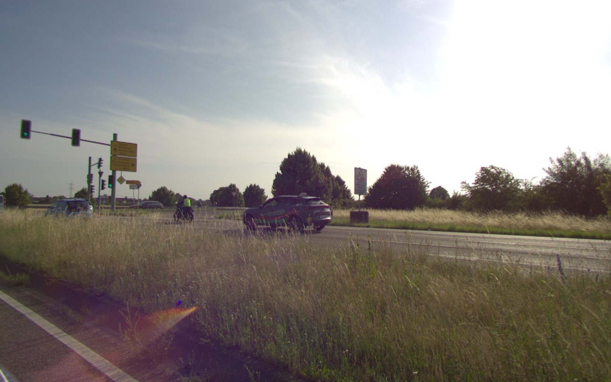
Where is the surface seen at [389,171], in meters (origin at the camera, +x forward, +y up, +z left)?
(63.02, 3.19, -14.37)

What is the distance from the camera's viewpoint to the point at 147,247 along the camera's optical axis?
27.5 feet

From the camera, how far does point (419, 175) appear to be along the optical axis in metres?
62.1

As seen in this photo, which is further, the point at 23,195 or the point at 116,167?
the point at 23,195

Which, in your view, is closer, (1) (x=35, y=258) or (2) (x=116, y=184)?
(1) (x=35, y=258)

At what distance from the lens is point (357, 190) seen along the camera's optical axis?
22.7 metres

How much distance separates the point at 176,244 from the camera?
8340mm

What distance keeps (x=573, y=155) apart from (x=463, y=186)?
1023 centimetres

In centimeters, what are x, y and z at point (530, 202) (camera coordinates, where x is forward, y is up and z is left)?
(3437, -106, -2069)

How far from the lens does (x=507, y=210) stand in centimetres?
3413

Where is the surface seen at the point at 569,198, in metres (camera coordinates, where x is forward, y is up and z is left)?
(34.95, -0.72, -24.62)

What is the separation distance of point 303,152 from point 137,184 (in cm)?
1797

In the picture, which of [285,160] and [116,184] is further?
[285,160]

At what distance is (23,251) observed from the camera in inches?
320

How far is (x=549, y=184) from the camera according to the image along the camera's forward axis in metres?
37.9

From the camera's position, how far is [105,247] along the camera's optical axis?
8.57m

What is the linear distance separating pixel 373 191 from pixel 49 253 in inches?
2290

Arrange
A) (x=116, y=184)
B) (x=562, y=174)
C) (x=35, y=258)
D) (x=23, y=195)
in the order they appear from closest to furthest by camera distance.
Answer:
1. (x=35, y=258)
2. (x=116, y=184)
3. (x=562, y=174)
4. (x=23, y=195)

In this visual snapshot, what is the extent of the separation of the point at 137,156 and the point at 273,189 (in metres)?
14.8

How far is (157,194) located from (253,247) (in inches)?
2876

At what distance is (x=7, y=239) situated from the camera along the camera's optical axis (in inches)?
405

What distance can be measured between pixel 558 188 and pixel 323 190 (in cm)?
2269

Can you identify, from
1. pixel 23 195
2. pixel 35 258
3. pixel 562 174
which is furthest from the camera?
pixel 23 195
